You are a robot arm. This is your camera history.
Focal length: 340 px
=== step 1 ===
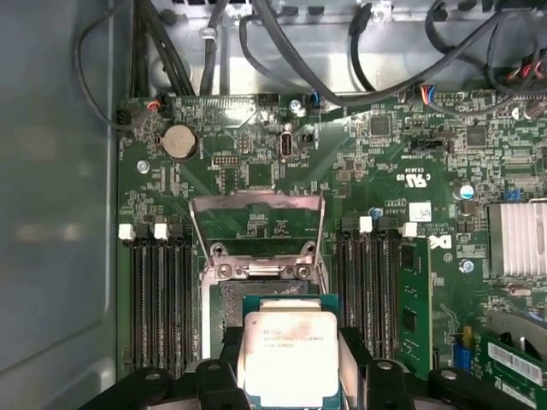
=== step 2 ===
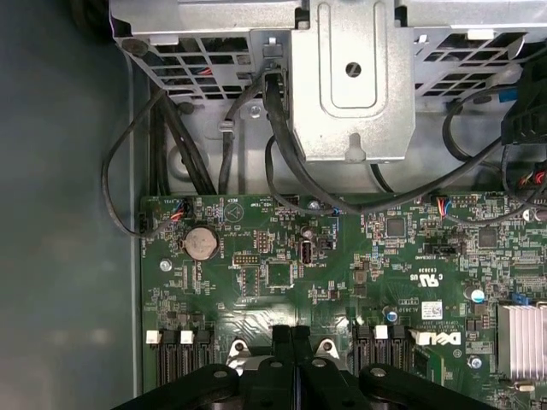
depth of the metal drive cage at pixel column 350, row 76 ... 13.3 centimeters
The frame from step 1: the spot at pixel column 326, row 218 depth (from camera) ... 20.6 centimeters
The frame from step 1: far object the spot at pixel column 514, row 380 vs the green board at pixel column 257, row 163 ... the green board at pixel column 257, row 163
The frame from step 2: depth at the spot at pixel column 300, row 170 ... 15.2 centimeters
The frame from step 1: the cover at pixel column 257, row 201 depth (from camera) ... 20.6 centimeters
